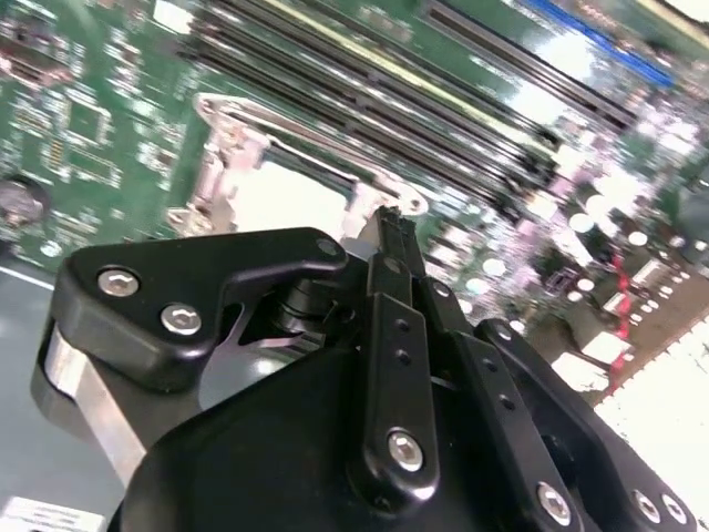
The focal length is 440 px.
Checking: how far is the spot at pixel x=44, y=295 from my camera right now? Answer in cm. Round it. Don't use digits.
Twenty-two centimetres
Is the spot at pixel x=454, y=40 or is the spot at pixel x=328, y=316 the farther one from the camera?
The spot at pixel x=454, y=40
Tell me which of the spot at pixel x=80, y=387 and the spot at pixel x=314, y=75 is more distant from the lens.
The spot at pixel x=314, y=75
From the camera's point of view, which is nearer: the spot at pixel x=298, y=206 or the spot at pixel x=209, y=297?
The spot at pixel x=209, y=297
